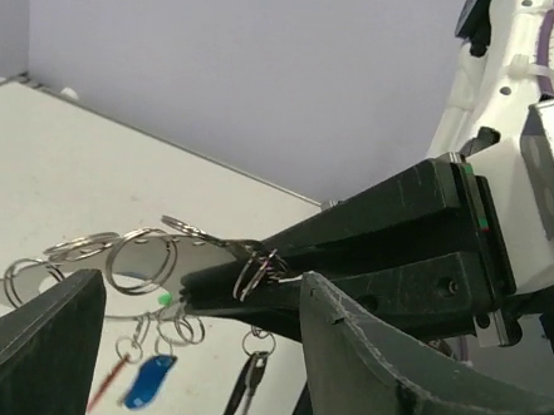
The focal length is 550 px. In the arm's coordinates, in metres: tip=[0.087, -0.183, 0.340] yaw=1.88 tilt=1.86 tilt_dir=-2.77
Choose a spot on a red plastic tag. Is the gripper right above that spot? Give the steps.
Red plastic tag: pixel (111, 379)
Going straight down, the gripper lands: below the picture
Error right in the picture ≈ -0.030 m
Error up in the picture ≈ 0.233 m
Picture right, in the arm's axes = (cos(yaw), sin(yaw)) = (cos(1.88), sin(1.88)) = (-0.304, 0.953)
Picture up, in the arm's axes = (-sin(yaw), cos(yaw)) = (-0.953, -0.304)
Move = error right * picture right + error up * picture up = -0.030 * (-0.304, 0.953) + 0.233 * (-0.953, -0.304) = (-0.213, -0.099) m
New position = tip + move = (0.087, -0.183) + (-0.213, -0.099) = (-0.126, -0.282) m
Length of the move = sqrt((-0.213)^2 + (-0.099)^2) = 0.235 m
Lined up (within 0.02 m)? 0.235 >= 0.02, so no
